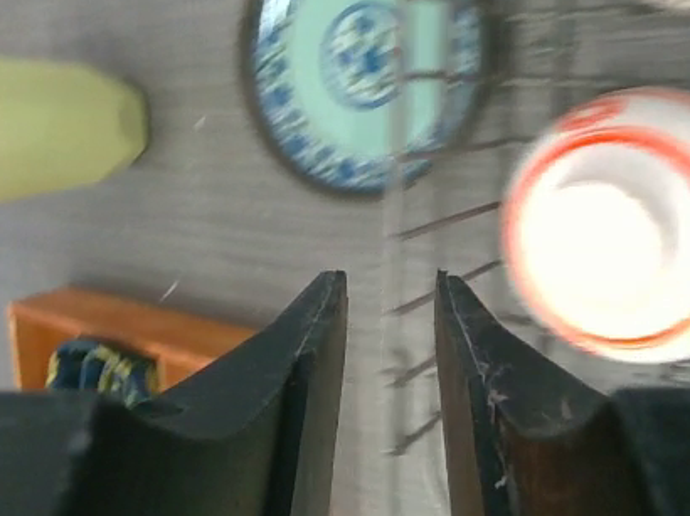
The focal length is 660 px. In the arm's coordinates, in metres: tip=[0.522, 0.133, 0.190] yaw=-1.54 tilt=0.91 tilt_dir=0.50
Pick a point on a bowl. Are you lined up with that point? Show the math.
Bowl: at (648, 215)
Where the gripper would land if lowered straight down: (538, 233)
Offset right in the image ≈ 0.037 m
Offset up in the image ≈ 0.009 m
Image right, in the arm's axes = (cos(yaw), sin(yaw)) = (cos(-1.54), sin(-1.54)) = (0.031, -1.000)
Image up, in the arm's axes = (-sin(yaw), cos(yaw)) = (1.000, 0.031)
Move = offset right × image right + offset up × image up = 0.037 × (0.031, -1.000) + 0.009 × (1.000, 0.031) = (0.010, -0.037) m
Target = tip + move = (0.522, 0.133) + (0.010, -0.037) = (0.532, 0.096) m
Distance to move = √(0.010² + (-0.037)²) = 0.038 m
Lined up (within 0.02 m)? 0.038 ≥ 0.02, so no
